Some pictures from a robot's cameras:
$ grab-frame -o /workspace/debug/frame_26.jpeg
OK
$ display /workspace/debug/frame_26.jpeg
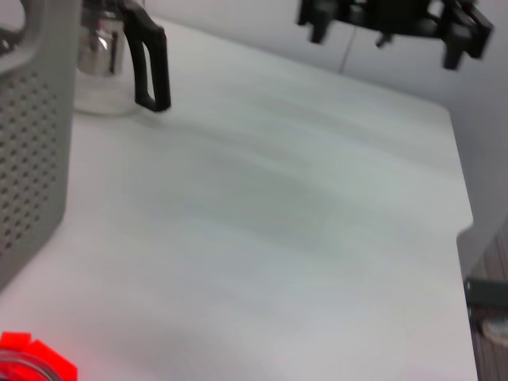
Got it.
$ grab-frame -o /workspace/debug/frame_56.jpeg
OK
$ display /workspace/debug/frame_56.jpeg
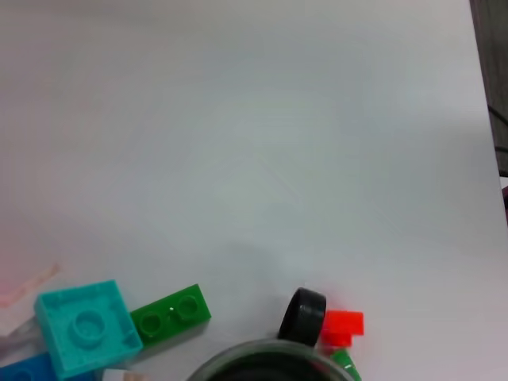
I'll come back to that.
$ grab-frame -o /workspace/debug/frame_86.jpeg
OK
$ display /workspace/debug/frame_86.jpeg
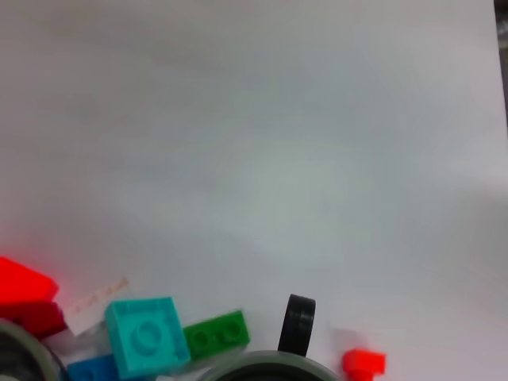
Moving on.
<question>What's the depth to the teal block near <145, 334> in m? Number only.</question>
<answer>0.219</answer>
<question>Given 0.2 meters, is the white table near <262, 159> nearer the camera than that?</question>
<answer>No.</answer>
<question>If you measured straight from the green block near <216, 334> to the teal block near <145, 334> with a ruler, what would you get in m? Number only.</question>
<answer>0.033</answer>
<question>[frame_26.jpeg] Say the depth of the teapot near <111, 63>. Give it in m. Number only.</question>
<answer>0.539</answer>
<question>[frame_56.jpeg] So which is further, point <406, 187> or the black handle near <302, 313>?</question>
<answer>point <406, 187></answer>
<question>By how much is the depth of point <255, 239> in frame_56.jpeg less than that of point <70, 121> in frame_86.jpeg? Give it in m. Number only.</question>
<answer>0.044</answer>
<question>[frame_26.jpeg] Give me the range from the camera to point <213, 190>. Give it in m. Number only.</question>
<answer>0.472</answer>
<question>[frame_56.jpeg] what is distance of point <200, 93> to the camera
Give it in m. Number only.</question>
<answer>0.250</answer>
